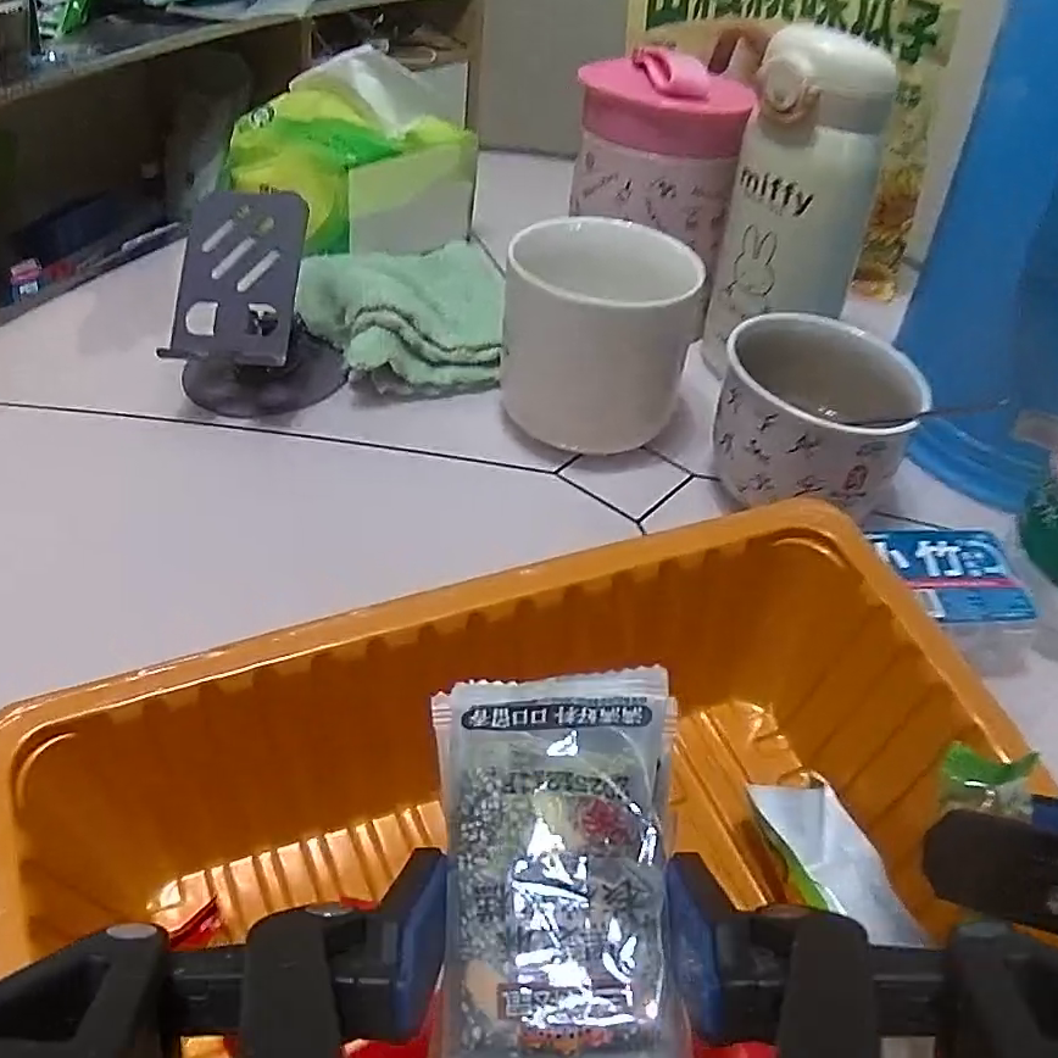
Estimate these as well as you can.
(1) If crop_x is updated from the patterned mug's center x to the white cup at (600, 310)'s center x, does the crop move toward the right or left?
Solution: Left
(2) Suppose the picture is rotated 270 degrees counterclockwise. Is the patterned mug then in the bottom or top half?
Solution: Bottom
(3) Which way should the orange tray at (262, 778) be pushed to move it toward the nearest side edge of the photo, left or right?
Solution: Left
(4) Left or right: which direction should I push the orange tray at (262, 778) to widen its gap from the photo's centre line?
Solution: Left
